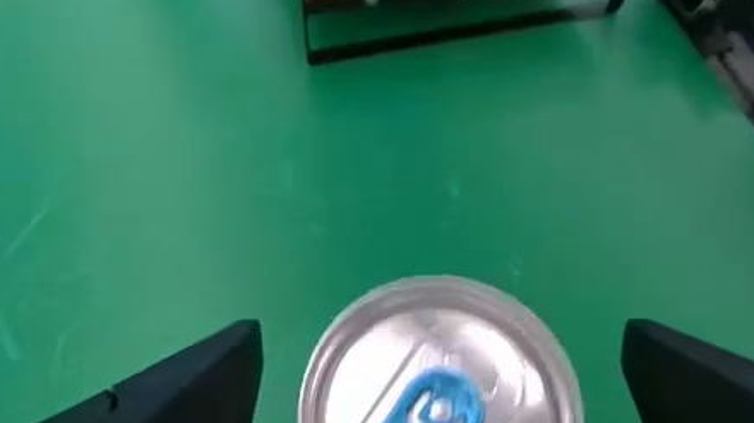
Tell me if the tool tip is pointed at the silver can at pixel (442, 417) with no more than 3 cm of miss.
yes
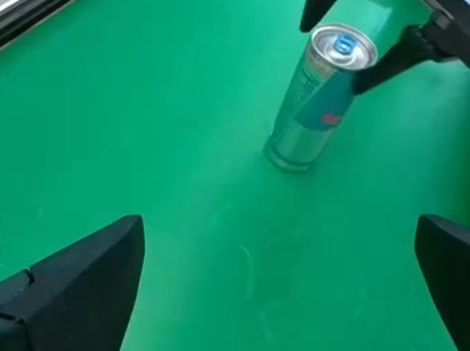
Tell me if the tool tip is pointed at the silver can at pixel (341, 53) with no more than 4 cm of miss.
no
